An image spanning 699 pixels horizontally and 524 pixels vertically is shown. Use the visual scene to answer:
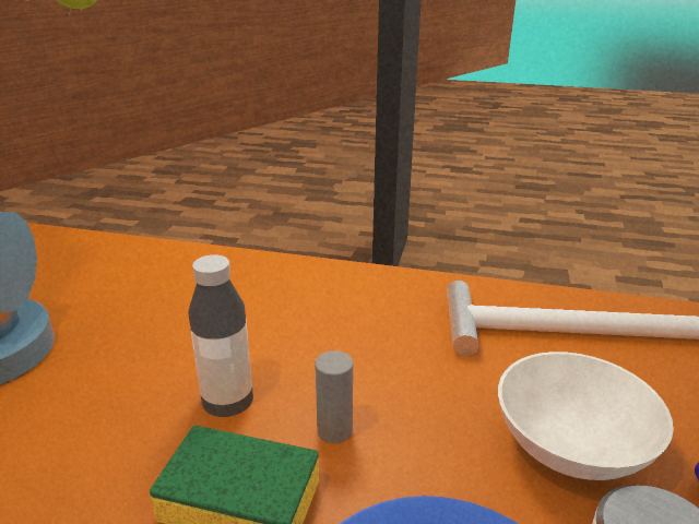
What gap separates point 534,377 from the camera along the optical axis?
563mm

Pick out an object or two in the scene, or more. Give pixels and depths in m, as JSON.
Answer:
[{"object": "bowl", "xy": [583, 415], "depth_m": 0.554}, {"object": "cylinder", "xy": [334, 396], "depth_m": 0.503}, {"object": "sponge", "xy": [235, 480], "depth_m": 0.451}, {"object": "hammer", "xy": [555, 321], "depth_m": 0.660}]

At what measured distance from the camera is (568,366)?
1.856 feet

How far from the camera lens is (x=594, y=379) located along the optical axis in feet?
1.834

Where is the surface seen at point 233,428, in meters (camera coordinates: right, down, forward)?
(-0.105, 0.150, 0.545)

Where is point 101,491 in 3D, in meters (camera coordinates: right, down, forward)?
(-0.198, 0.184, 0.484)

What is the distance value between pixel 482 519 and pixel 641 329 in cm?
32.4

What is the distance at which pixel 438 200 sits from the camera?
8.881 ft

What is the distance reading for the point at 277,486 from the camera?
447 millimetres

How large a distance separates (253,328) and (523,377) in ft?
0.970

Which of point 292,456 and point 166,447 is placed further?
point 166,447

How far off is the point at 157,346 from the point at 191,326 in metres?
0.151

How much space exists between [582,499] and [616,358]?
20.2cm

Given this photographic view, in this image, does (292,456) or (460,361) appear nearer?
(292,456)

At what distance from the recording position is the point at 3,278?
1.871 feet

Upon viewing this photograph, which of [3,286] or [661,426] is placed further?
[3,286]

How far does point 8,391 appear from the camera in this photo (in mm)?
587

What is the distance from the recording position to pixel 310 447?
0.526m
